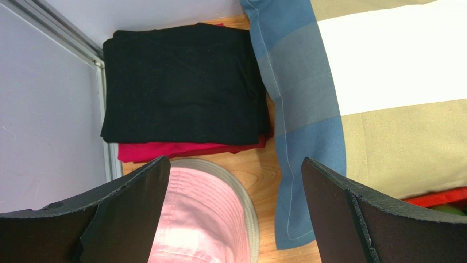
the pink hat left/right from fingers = 0.034 metres left
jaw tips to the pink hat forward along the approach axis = 0.013 metres
